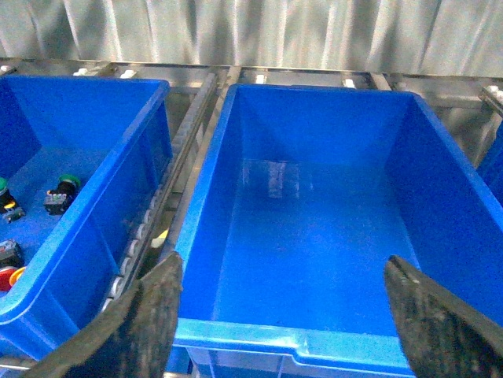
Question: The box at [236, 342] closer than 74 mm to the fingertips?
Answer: no

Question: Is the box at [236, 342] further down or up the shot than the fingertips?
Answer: down

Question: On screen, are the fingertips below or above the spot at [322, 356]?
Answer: above

